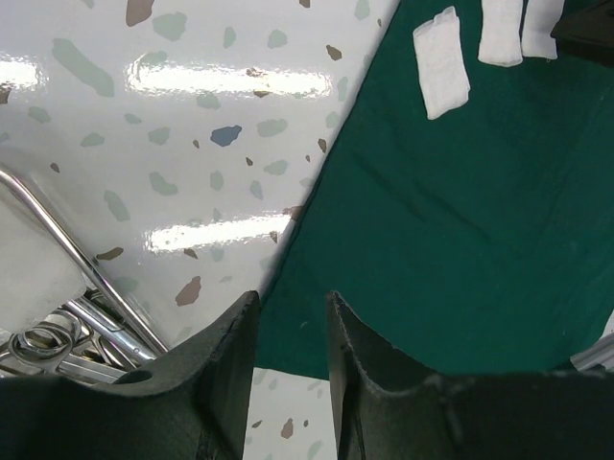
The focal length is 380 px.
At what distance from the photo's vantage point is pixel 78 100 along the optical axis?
185 mm

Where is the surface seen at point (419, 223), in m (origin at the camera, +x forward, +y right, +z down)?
(0.321, 0.091, -0.008)

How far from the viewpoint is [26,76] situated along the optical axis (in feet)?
0.566

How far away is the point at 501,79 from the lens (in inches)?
12.63

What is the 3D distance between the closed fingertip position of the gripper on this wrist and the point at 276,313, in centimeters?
13.1

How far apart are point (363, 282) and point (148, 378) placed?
250mm

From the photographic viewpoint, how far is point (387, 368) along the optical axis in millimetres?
75

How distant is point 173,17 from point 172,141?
6.4 centimetres

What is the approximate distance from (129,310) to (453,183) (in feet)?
0.888

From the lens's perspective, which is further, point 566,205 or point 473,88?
point 566,205

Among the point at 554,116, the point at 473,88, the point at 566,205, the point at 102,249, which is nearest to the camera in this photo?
the point at 102,249

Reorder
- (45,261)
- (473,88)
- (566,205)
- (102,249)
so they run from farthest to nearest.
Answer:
(566,205)
(473,88)
(102,249)
(45,261)

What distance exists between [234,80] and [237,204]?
0.244 ft

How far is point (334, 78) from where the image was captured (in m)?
0.249

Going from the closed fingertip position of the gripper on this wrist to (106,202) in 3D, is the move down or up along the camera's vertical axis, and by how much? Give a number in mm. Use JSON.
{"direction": "up", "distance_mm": 41}

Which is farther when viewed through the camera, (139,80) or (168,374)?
(139,80)

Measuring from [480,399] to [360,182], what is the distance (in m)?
0.251

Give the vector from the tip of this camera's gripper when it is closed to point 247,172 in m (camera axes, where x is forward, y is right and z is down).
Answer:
(0.090, -0.034, -0.063)

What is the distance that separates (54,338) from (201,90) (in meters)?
0.159

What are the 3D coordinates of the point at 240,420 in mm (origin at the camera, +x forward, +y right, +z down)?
(99, -19, 50)

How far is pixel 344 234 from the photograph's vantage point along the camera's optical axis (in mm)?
284

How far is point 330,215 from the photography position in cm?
27.3

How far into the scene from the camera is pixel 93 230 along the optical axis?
0.204 metres

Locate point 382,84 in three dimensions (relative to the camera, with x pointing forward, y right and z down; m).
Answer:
(0.262, 0.049, -0.104)

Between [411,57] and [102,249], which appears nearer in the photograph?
[102,249]

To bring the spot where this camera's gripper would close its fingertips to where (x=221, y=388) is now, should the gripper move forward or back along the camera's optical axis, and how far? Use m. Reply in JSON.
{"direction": "back", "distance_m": 0.071}

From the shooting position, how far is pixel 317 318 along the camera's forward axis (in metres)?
0.295
